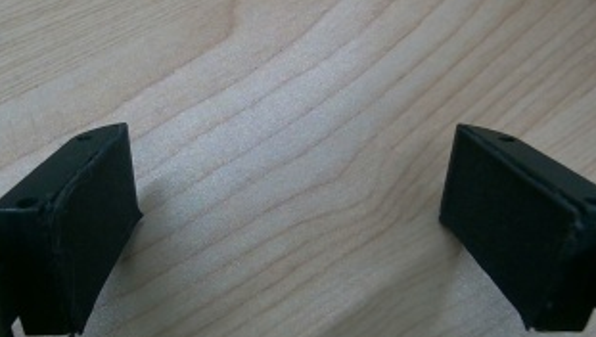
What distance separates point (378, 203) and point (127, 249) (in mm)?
68

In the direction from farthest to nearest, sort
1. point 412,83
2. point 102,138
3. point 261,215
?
point 412,83 > point 261,215 > point 102,138

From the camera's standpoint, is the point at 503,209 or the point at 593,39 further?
the point at 593,39

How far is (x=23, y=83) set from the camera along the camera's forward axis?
0.119 metres

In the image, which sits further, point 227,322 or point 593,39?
point 593,39

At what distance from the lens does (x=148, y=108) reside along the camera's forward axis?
0.120 m

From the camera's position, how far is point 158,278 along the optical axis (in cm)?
10.2

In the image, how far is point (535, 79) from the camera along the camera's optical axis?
13.8 cm

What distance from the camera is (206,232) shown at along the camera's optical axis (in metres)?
0.107

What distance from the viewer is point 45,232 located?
62mm

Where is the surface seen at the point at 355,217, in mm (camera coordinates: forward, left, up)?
(113, -15, -13)

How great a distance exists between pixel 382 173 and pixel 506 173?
39mm

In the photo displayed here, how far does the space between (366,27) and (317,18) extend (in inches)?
0.66

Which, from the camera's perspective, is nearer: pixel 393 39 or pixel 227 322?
pixel 227 322

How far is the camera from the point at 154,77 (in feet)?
0.408

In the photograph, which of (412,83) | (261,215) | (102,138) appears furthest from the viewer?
(412,83)

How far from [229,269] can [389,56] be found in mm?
84

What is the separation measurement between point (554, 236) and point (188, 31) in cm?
11.3

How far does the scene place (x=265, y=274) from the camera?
0.105 metres

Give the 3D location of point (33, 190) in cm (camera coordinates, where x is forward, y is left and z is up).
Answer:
(6.6, 4.4, -0.4)

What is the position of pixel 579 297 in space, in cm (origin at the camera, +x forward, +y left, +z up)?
(7.7, -4.9, -2.3)

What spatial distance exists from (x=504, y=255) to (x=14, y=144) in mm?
127

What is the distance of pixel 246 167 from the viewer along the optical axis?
11.6 cm
